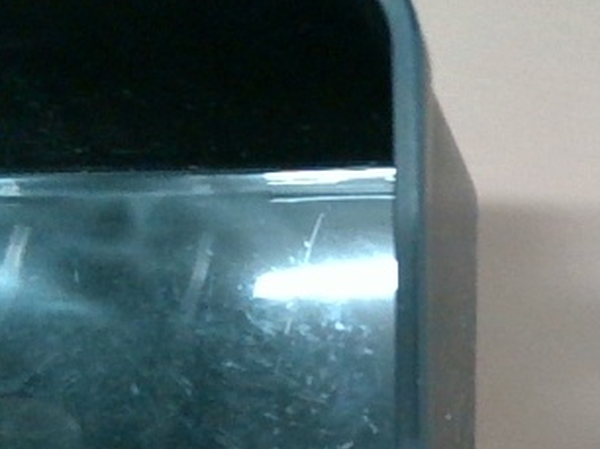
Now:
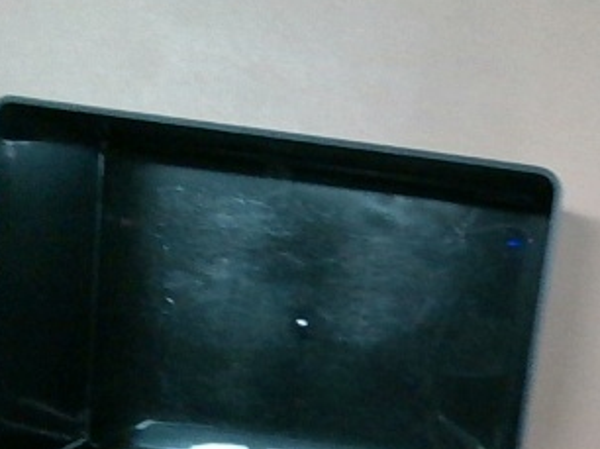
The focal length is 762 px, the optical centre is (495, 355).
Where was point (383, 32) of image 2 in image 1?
out of view
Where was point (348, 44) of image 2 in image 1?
[576, 143]
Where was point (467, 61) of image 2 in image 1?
out of view
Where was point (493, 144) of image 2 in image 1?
out of view
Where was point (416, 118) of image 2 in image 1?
out of view
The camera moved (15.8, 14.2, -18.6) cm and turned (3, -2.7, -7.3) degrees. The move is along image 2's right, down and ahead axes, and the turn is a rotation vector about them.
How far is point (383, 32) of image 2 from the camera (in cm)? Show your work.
Same point in image 1: out of view, so can't triangulate
Depth by eye ≈ 50.4 cm
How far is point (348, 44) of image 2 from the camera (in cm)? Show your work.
Same point in image 1: (576, 143)
Lens distortion: small
Corrected for the turn = (576, 143) rotated by (-3, 2.7, 7.3) degrees = (635, 198)
Shift in x = 635 - 348 = 287 px
Pixels from centre = 635 - 495 = 140 px
Depth = (focal length * move right - pixels from centre * move ahead) / shift = (762 * 15.8 - 140 * (-18.6)) / 287 = (12039.6 - (-2604)) / 287 = 14643.6 / 287 = 51.0 cm
